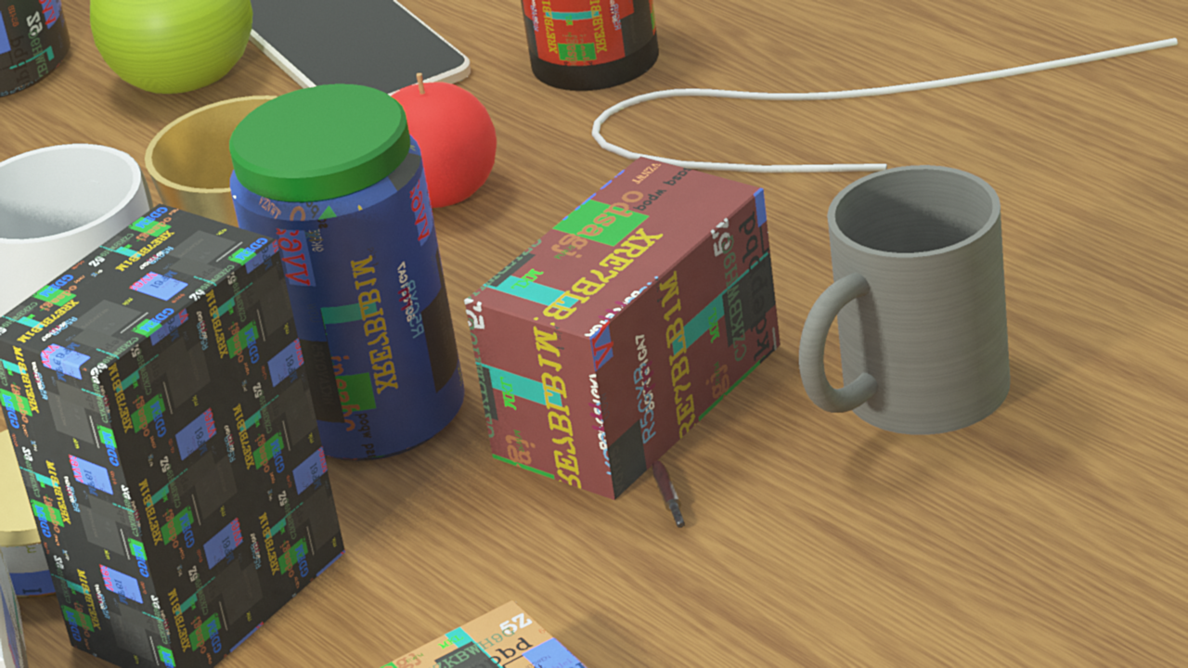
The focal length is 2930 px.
Prompt: How far is the box seen at (169, 441) from me, looking through this camera? Roughly is fine. Tell me briefly.
Response: Approximately 1.1 meters.

Prompt: Measure how far the phone seen at (354, 44) and the box seen at (169, 441) are from each other. Roughly is fine. Tell me briefly.
Response: Somewhere around 0.5 meters.

Prompt: Which of the phone seen at (354, 44) and point (560, 492) is the camera farther from? Tell me briefly.
Response: The phone seen at (354, 44) is the more distant one.

Prompt: Give me the depth of the jar seen at (354, 263). Roughly is fine. Tell me briefly.
Response: Estimated at 1.2 meters.

Prompt: Seen from the camera, which is farther off, point (897, 161) or point (156, 374)? Tell me briefly.
Response: Probably point (897, 161).

Prompt: How far does point (243, 223) sit from point (897, 161)? Roughly is fine. Tell me briefly.
Response: Just about 0.4 meters.

